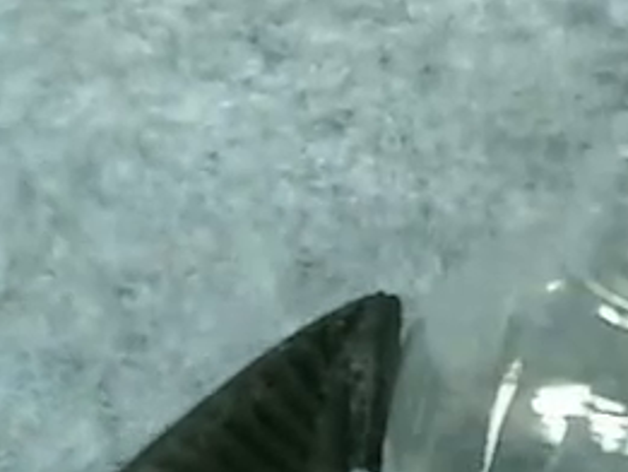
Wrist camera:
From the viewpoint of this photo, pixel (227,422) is 104 millimeters away.
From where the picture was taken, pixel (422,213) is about 138 millimeters away.
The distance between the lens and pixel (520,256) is 133 millimeters.
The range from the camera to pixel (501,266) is 134 millimeters.
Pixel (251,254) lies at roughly 146 millimeters from the camera.
